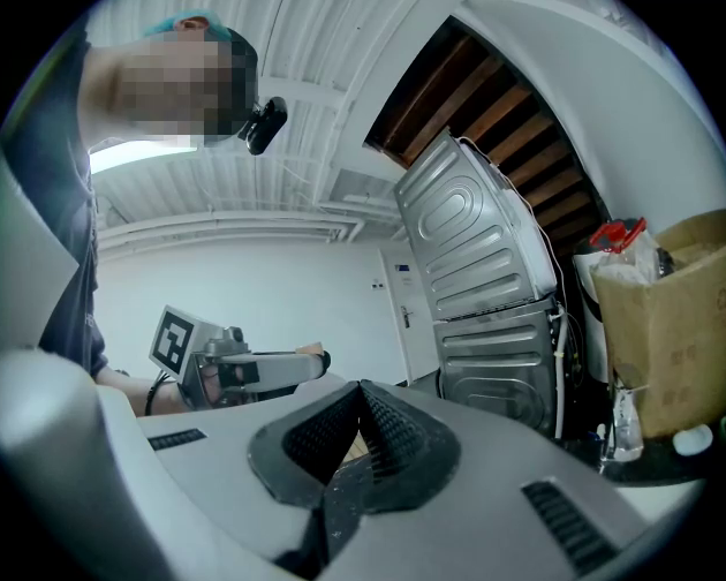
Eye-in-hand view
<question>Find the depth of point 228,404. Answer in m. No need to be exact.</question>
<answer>Somewhere near 0.14 metres.</answer>
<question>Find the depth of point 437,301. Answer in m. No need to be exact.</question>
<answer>Somewhere near 0.79 metres.</answer>
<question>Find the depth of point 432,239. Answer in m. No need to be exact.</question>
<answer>Somewhere near 0.79 metres.</answer>
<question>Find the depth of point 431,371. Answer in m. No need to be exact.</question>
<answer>Somewhere near 2.47 metres.</answer>
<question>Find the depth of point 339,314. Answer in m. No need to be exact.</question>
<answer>Somewhere near 2.15 metres.</answer>
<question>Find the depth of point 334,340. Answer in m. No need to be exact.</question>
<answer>Somewhere near 2.04 metres.</answer>
